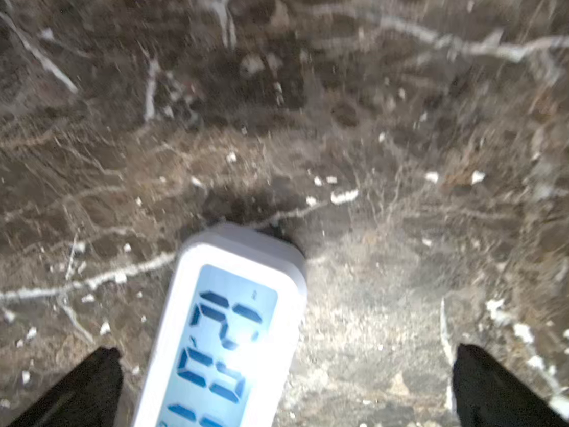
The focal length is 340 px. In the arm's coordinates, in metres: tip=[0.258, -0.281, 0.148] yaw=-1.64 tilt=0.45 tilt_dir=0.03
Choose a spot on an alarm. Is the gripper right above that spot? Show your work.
Alarm: pixel (236, 297)
Where the gripper would land: (289, 253)
Offset right in the picture ≈ -0.029 m
Offset up in the picture ≈ -0.018 m
Picture right, in the arm's axes = (cos(yaw), sin(yaw)) = (cos(-1.64), sin(-1.64)) = (-0.069, -0.998)
Picture up, in the arm's axes = (-sin(yaw), cos(yaw)) = (0.998, -0.069)
Move = offset right · picture right + offset up · picture up = -0.029 · (-0.069, -0.998) + (-0.018) · (0.998, -0.069) = (-0.016, 0.030) m
Goal = tip + move = (0.258, -0.281) + (-0.016, 0.030) = (0.242, -0.251) m
Length of the move = √((-0.016)² + 0.030²) = 0.034 m
Lined up (within 0.02 m)? 0.034 ≥ 0.02, so no
